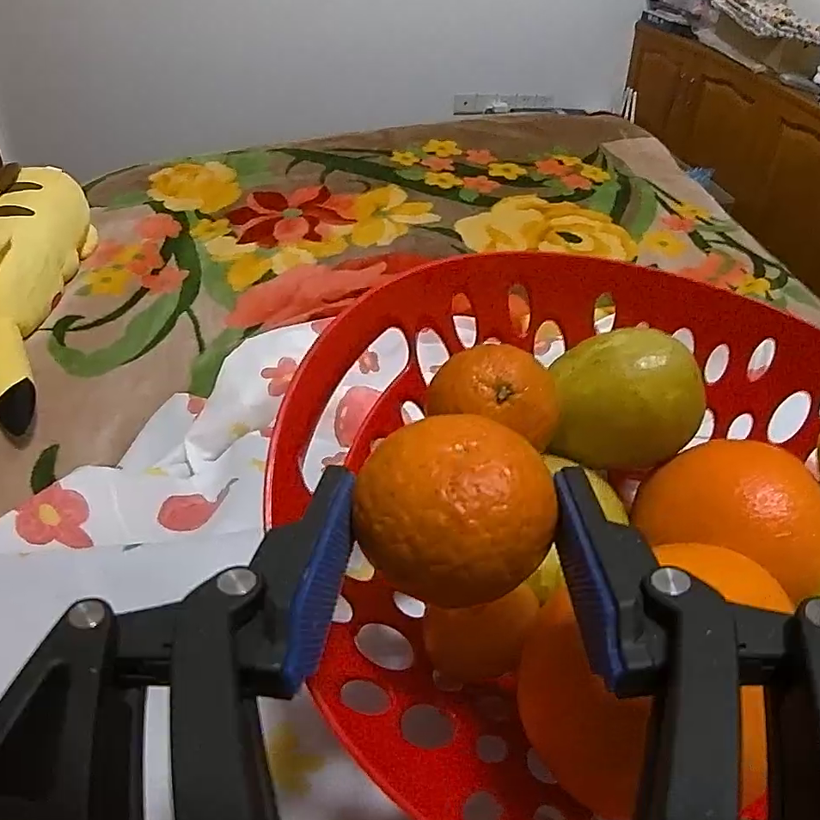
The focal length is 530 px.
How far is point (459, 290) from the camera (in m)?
0.198
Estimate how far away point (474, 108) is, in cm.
194.9
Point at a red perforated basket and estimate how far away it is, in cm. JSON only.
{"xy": [489, 740], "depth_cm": 12.2}
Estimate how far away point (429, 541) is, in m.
0.097
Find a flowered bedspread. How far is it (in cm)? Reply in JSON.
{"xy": [217, 251], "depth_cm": 82.8}
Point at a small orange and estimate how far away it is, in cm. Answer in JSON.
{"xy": [455, 507], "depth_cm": 9.9}
